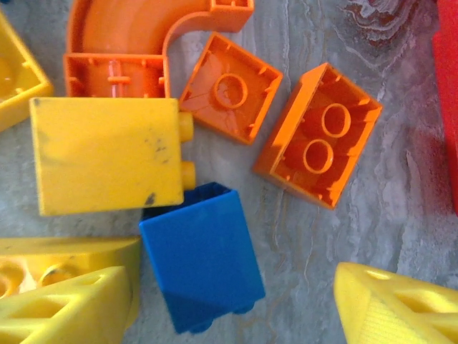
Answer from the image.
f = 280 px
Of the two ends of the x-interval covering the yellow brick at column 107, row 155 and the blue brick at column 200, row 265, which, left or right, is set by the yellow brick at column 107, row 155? left
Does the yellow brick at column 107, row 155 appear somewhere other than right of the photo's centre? yes
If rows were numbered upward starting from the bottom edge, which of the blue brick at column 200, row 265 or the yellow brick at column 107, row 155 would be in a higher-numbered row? the yellow brick
